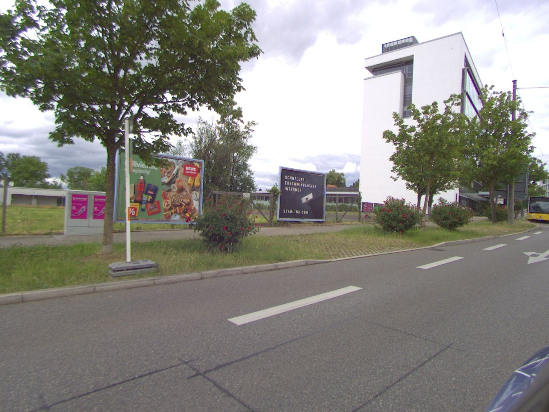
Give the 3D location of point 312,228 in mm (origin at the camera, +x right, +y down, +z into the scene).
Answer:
(1951, 1091, 17757)

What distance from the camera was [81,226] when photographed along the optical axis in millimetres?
11544

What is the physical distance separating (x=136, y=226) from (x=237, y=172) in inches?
1293

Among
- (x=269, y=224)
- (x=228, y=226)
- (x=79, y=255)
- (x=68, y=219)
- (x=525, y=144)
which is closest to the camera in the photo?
(x=79, y=255)

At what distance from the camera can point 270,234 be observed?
13.7m

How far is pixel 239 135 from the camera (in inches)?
1847

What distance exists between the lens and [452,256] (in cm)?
1041

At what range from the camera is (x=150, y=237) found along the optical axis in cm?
1183

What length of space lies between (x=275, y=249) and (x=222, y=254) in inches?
54.9

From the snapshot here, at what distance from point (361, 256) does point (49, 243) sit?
8700mm

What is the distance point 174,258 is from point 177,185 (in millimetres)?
7340

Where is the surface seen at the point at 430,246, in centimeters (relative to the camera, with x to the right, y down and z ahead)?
(572, 142, 1294)

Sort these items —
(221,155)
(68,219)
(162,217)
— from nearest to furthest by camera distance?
(68,219) → (162,217) → (221,155)

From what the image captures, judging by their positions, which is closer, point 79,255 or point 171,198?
point 79,255

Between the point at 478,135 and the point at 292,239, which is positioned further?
the point at 478,135

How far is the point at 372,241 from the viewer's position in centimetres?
1318

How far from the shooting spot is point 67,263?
6.79 metres

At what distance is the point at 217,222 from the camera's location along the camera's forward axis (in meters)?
9.26

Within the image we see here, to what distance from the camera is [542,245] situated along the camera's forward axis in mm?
14143

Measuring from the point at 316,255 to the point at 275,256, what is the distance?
140 centimetres

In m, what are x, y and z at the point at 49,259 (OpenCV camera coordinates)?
(-4.82, 1.10, 7.01)

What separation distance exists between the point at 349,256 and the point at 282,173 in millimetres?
9262
